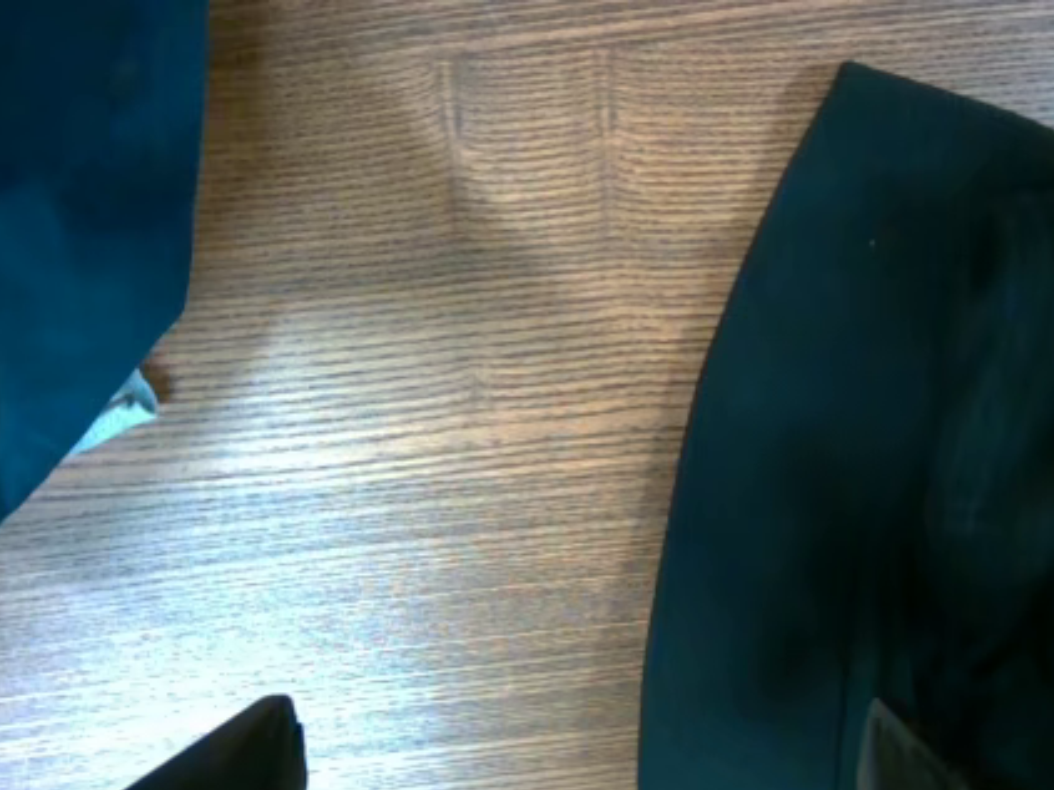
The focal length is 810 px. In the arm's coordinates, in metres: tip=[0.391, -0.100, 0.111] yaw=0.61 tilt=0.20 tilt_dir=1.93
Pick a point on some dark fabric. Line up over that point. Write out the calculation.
Dark fabric: pixel (1027, 532)
Spot straight below the gripper: (563, 460)
Error right in the image ~ 0.121 m
Error up in the image ~ -0.017 m
Image right, in the arm's axes = (cos(yaw), sin(yaw)) = (cos(0.61), sin(0.61)) = (0.820, 0.573)
Image up, in the arm's axes = (-sin(yaw), cos(yaw)) = (-0.573, 0.820)
Move = error right * image right + error up * image up = 0.121 * (0.820, 0.573) + (-0.017) * (-0.573, 0.820) = (0.109, 0.055) m
New position = tip + move = (0.391, -0.100) + (0.109, 0.055) = (0.500, -0.045) m
Length of the move = sqrt(0.109**2 + 0.055**2) = 0.122 m
Lined up to begin with (within 0.02 m)? 0.122 >= 0.02, so no
